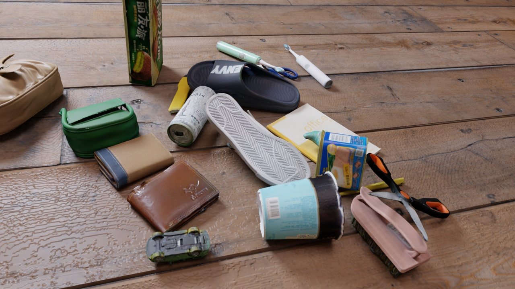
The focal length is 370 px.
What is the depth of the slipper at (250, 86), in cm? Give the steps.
Edges: (190, 68), (299, 104)
Physical size parallel to the image plane ~ 26.1 cm
Size in pixels = sqrt((299 - 190)**2 + (104 - 68)**2) = 115 px
Depth = focal length * physical size / size in pixels = 370 * 26.1 / 115 = 84.0 cm
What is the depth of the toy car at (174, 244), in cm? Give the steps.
Edges: (145, 249), (209, 240)
Physical size parallel to the image plane ~ 9.4 cm
Size in pixels = sqrt((209 - 145)**2 + (249 - 240)**2) = 65 px
Depth = focal length * physical size / size in pixels = 370 * 9.4 / 65 = 53.5 cm
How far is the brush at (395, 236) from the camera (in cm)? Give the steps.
Edges: (360, 188), (422, 263)
Physical size parallel to the image plane ~ 15.7 cm
Size in pixels = sqrt((422 - 360)**2 + (263 - 188)**2) = 97 px
Depth = focal length * physical size / size in pixels = 370 * 15.7 / 97 = 59.9 cm
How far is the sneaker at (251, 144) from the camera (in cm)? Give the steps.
Edges: (209, 98), (309, 177)
Physical size parallel to the image plane ~ 24.5 cm
Size in pixels = sqrt((309 - 209)**2 + (177 - 98)**2) = 127 px
Depth = focal length * physical size / size in pixels = 370 * 24.5 / 127 = 71.4 cm
